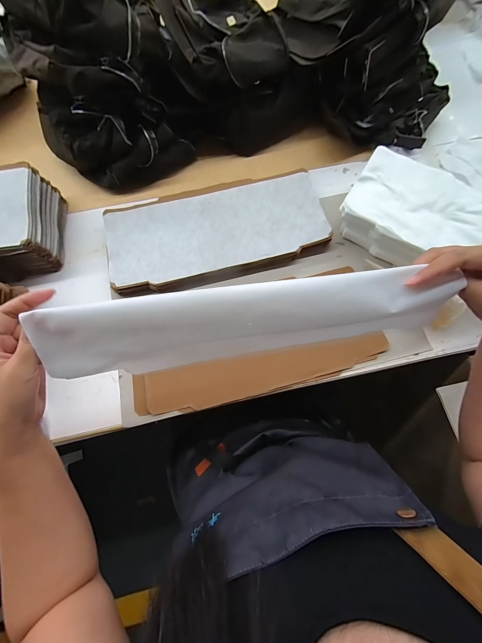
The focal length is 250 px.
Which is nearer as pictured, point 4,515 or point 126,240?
point 4,515

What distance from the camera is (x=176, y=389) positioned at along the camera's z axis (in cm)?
43.0

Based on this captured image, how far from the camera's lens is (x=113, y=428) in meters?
0.414

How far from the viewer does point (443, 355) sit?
17.52 inches

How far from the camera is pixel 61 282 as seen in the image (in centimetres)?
50.2

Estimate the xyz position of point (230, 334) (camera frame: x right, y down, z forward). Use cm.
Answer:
(-1.1, 1.4, 27.4)

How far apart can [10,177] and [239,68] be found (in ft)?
1.510

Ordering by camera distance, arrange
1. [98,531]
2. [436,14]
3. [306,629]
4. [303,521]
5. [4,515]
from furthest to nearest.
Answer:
[98,531], [436,14], [4,515], [303,521], [306,629]

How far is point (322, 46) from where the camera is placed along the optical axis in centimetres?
48.2

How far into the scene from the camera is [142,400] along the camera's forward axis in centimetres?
42.9

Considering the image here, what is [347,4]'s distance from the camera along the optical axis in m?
0.451

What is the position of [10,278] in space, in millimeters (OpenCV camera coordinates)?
(-452, -85, 498)

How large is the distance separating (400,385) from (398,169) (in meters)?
0.491

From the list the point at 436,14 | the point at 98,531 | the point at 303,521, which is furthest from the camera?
the point at 98,531

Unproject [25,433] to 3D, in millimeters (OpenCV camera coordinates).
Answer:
(-218, 113, 256)

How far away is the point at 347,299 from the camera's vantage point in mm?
257

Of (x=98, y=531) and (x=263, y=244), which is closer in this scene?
(x=263, y=244)

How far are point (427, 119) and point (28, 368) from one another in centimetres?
82.8

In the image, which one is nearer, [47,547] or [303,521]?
[303,521]

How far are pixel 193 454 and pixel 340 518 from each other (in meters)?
0.360

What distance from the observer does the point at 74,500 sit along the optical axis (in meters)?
0.302

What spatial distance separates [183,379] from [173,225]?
11.89 inches

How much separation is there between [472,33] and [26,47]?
3.423 ft
